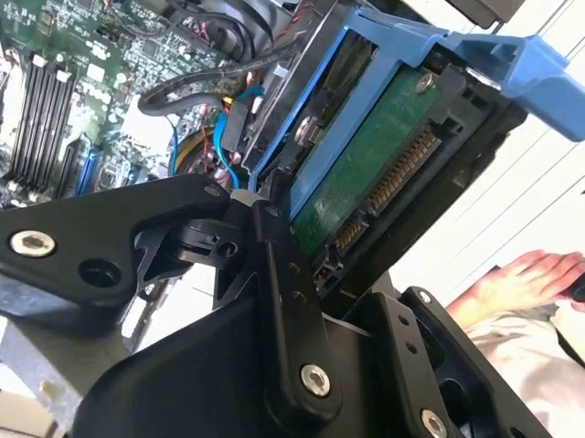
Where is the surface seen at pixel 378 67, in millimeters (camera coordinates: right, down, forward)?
(28, -48, 116)

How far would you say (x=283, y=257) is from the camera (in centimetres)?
9.4

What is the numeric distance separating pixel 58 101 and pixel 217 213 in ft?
1.08

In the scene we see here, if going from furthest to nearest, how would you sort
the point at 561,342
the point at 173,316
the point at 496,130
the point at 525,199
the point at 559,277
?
the point at 561,342 → the point at 559,277 → the point at 525,199 → the point at 173,316 → the point at 496,130

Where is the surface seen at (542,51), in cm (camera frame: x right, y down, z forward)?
(5.1, -3.4, 7.2)

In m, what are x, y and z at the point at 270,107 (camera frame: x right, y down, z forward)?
(-0.013, -0.069, 0.228)

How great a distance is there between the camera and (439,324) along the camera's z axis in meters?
0.11

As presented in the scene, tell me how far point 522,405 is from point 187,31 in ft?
1.11

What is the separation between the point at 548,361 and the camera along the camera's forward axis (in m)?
0.70

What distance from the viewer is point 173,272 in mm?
104

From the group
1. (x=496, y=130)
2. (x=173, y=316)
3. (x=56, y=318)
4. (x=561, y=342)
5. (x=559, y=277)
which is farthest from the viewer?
(x=561, y=342)

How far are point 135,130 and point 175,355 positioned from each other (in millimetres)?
338

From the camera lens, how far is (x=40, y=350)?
6.0 cm

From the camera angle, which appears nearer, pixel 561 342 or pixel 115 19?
pixel 115 19

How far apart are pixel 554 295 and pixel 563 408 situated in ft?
0.72

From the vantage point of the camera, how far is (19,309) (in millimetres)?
62

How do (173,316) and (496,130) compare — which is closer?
(496,130)

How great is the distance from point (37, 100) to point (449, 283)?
0.51 metres

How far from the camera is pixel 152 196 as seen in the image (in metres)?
0.09

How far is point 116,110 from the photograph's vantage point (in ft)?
1.14

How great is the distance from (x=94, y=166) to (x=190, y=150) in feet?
0.45

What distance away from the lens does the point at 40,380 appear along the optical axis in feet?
0.20

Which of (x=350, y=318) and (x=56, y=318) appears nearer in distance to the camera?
(x=56, y=318)
